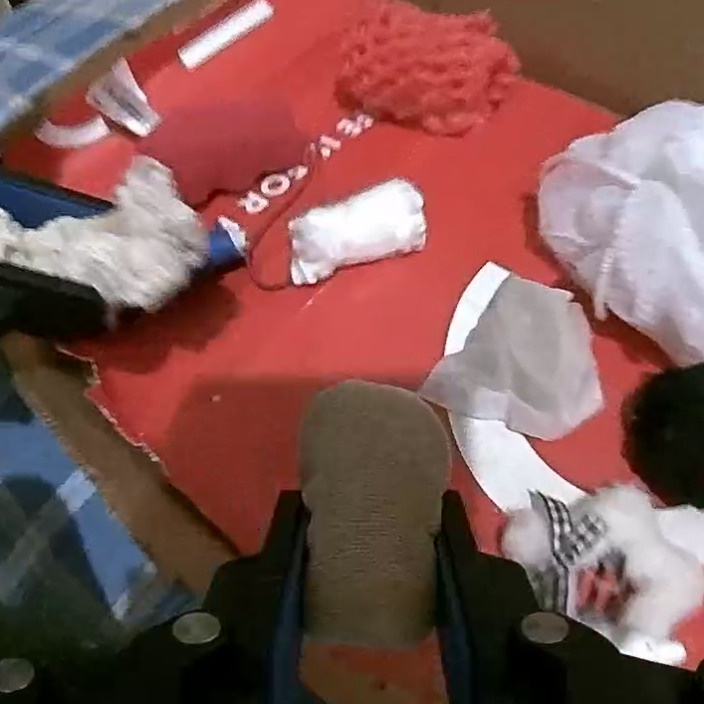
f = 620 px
What does the beige sock at (371, 448) measure across? Roughly is fine.
Answer: The beige sock at (371, 448): about 0.02 m.
How far into the scene is the beige sock at (371, 448), counting from the camera? Roughly is fine.
Answer: Close to 0.11 m.
